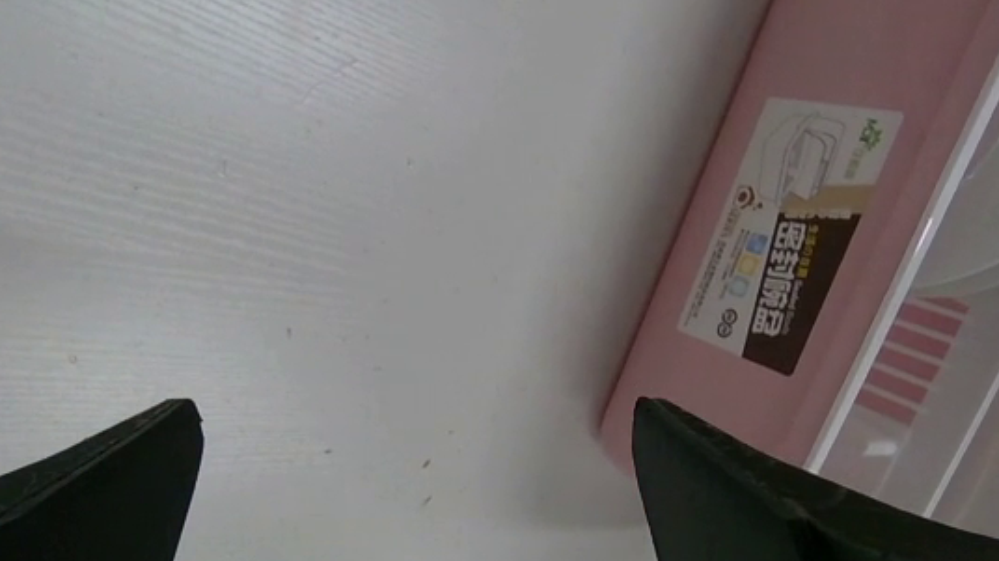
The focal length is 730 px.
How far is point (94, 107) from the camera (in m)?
0.244
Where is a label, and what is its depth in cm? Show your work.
Location: (813, 161)
Edge pixels: (734, 352), (836, 106)
Size in pixels = √((836 - 734)² + (352 - 106)²) = 266 px
Physical size ≈ 14.7 cm
Depth = focal length × physical size / size in pixels = 730 × 14.7 / 266 = 40.3 cm
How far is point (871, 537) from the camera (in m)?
0.076
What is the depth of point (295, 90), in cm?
28.6
